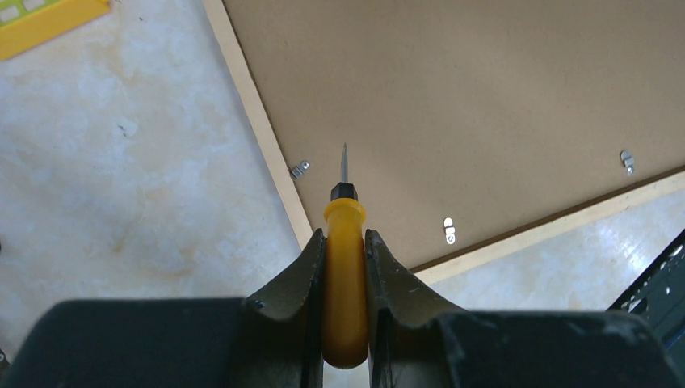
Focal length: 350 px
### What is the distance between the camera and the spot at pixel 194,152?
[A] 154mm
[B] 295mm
B

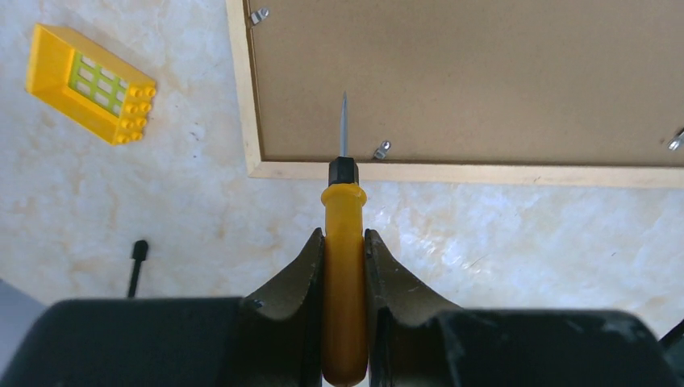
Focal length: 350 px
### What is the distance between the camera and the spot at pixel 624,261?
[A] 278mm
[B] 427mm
A

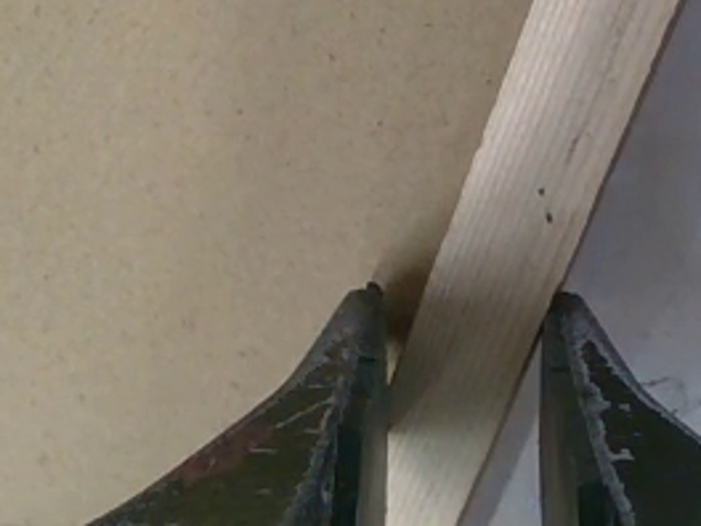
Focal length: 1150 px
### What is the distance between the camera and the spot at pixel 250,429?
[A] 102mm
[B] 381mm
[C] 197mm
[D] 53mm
A

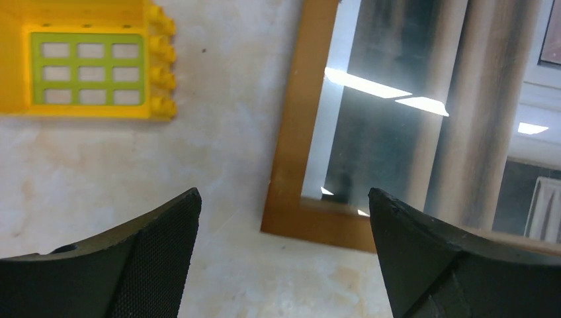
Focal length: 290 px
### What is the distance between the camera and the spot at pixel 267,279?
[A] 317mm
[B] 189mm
B

